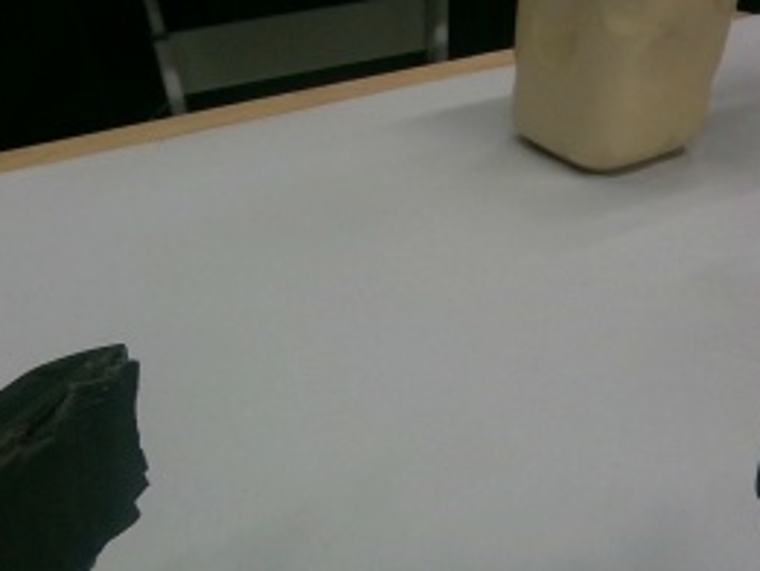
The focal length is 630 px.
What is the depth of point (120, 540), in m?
0.174
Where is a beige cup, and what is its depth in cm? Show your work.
Pixel: (618, 74)
Endpoints: (513, 85), (711, 85)
Apparent size = 711 - 513 = 198 px
Physical size ~ 9.9 cm
Depth = focal length * physical size / apparent size = 630 * 9.9 / 198 = 31.5 cm
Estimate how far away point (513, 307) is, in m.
0.246
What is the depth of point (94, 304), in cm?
26.1
